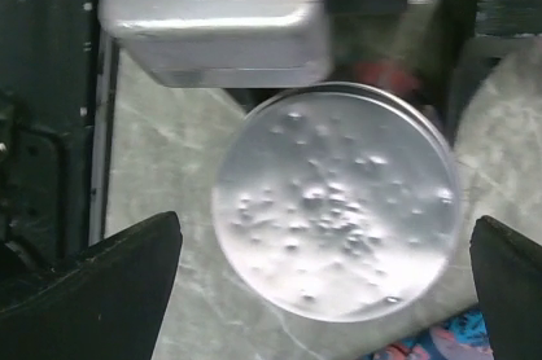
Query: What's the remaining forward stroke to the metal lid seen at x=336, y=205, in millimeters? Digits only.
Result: 17
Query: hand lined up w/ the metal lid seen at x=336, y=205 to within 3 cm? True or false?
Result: True.
